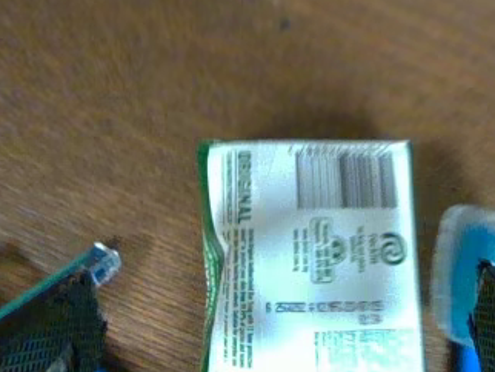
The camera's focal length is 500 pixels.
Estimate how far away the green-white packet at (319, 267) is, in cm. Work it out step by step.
True size ≈ 5.3 cm
Edges: (207, 268), (416, 267)
Apparent size = √((416 − 207)² + (268 − 267)²) = 209 px
Distance = focal length × true size ÷ apparent size = 500 × 5.3 ÷ 209 = 12.7 cm
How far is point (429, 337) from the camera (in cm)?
14.7
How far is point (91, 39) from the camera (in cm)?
16.6
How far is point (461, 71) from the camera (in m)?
0.168
